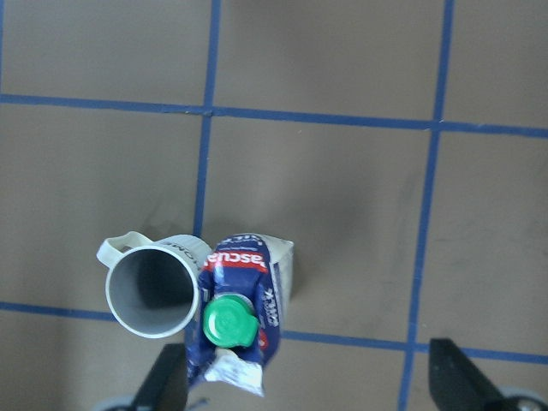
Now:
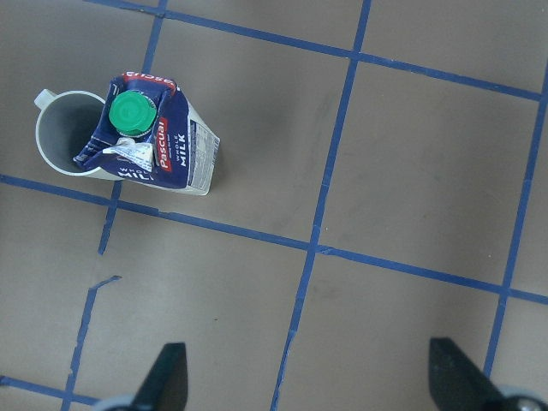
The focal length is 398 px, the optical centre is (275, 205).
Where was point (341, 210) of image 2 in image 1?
[438, 303]
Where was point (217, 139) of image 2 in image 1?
[291, 245]
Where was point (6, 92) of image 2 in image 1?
[58, 220]
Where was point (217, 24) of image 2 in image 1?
[271, 113]
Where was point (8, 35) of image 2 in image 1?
[49, 158]
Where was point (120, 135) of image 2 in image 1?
[218, 347]
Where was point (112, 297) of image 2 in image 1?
out of view
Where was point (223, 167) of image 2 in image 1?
[301, 271]
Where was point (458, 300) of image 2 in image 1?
out of view
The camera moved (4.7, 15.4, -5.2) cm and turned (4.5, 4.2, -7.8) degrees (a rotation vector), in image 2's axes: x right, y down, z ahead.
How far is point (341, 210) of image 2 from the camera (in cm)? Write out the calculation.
In image 1: (438, 303)
Lens distortion: small
Without the rotation = (438, 303) rotated by (-4.5, -4.2, 7.8) degrees = (392, 353)
Disparity in y = 353 - 210 = 143 px
Pixels from centre = 353 - 205 = 148 px
Depth = (focal length * move down - pixels from centre * move ahead) / disparity = (398 * 15.4 - 148 * (-5.2)) / 143 = (6129.2 - (-769.6)) / 143 = 6898.8 / 143 = 48.2 cm
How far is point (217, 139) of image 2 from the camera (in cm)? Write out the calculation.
In image 1: (291, 245)
Lens distortion: small
Without the rotation = (291, 245) rotated by (-4.5, -4.2, 7.8) degrees = (254, 277)
Disparity in y = 277 - 139 = 138 px
Pixels from centre = 277 - 205 = 72 px
Depth = (focal length * move down - pixels from centre * move ahead) / disparity = (398 * 15.4 - 72 * (-5.2)) / 138 = (6129.2 - (-374.4)) / 138 = 6503.6 / 138 = 47.1 cm
